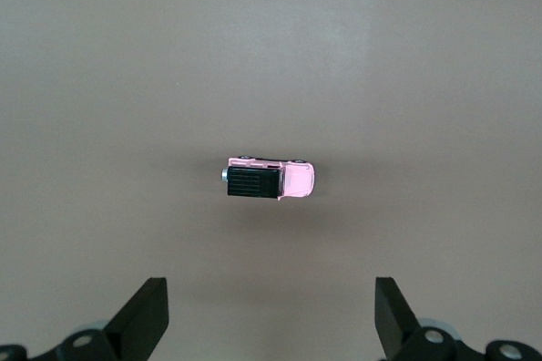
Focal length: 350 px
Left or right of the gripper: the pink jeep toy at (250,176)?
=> left
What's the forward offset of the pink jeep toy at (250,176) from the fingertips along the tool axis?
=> 320 millimeters
